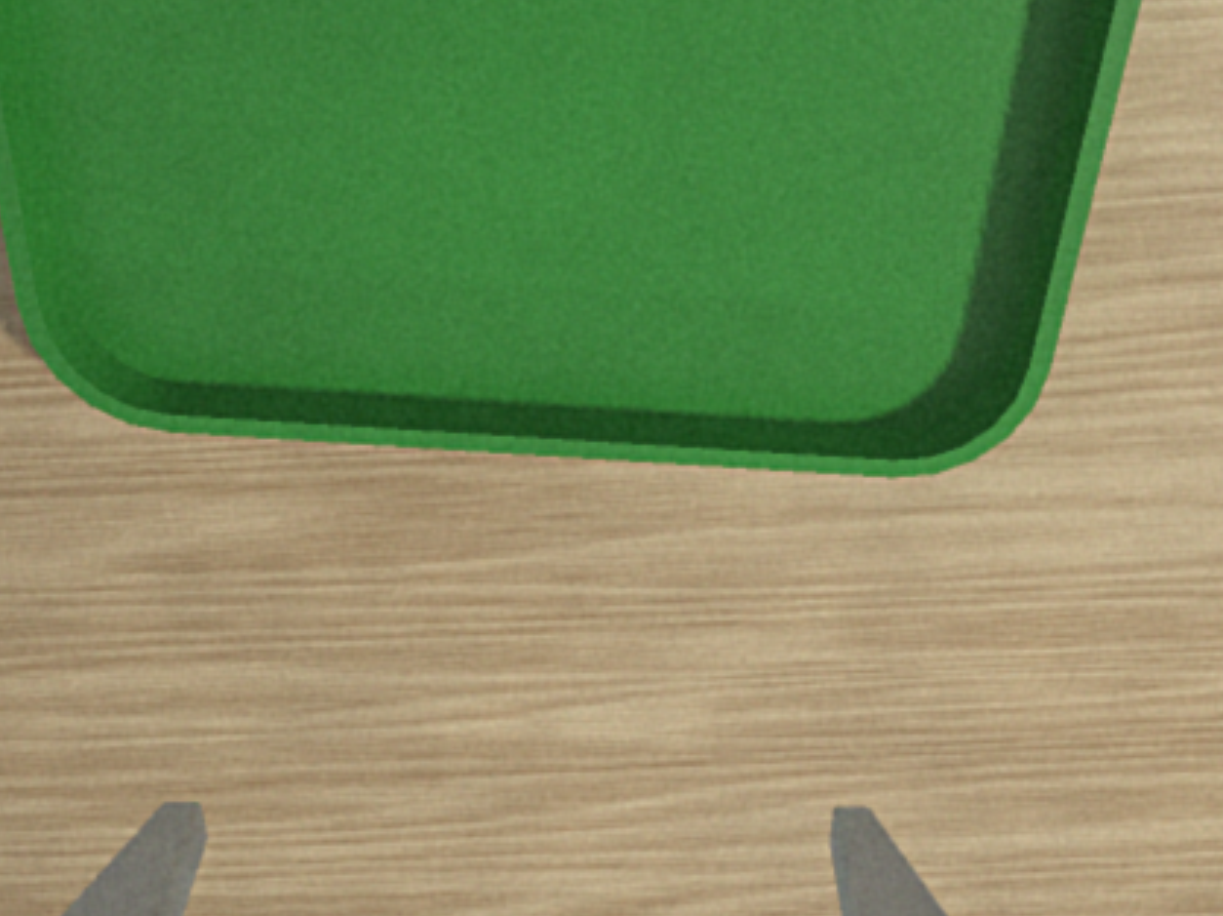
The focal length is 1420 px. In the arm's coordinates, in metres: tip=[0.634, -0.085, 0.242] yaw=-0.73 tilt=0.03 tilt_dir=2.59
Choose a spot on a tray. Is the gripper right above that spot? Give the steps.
Tray: pixel (554, 106)
Going straight down, the gripper lands at: (600, 154)
Gap right in the image ≈ -0.011 m
Gap up in the image ≈ 0.011 m
Image right, in the arm's axes = (cos(yaw), sin(yaw)) = (cos(-0.73), sin(-0.73)) = (0.745, -0.667)
Image up, in the arm's axes = (-sin(yaw), cos(yaw)) = (0.667, 0.745)
Move = gap right × image right + gap up × image up = -0.011 × (0.745, -0.667) + 0.011 × (0.667, 0.745) = (-0.001, 0.016) m
New position = tip + move = (0.634, -0.085) + (-0.001, 0.016) = (0.633, -0.069) m
Distance to move = √((-0.001)² + 0.016²) = 0.016 m
Lined up (within 0.02 m)? 0.016 < 0.02, so yes
